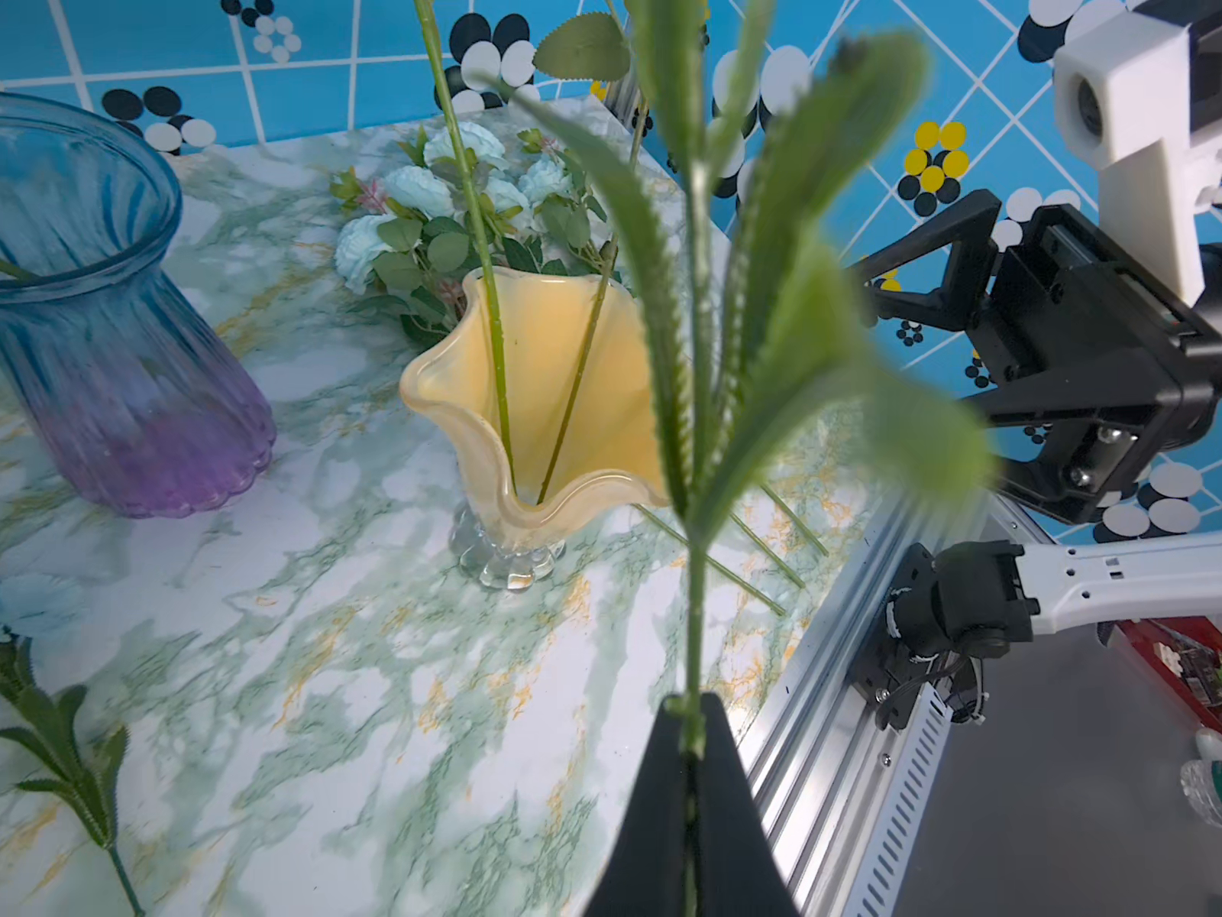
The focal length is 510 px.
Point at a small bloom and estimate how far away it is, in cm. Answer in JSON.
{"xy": [362, 243], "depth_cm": 45.1}
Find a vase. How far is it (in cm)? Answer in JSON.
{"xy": [113, 434], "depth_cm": 29.0}
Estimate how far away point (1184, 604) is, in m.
0.400
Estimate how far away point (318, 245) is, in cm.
49.1
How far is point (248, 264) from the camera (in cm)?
45.3
